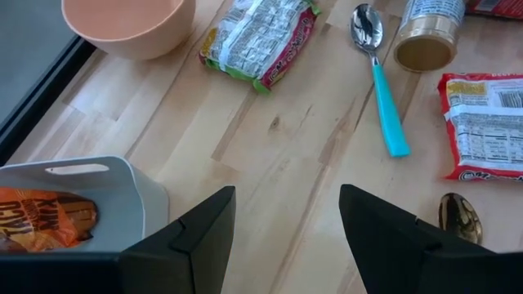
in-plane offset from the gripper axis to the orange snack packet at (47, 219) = 8.2 inches to the left and 3.4 inches down
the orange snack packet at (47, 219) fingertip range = 9.8 inches
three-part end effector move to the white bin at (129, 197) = 6.3 inches to the left, 3.7 inches down and 6.2 inches forward
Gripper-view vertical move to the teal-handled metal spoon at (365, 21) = Up
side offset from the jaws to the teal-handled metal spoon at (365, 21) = 4.4 inches to the right
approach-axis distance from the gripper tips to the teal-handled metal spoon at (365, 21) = 9.9 inches
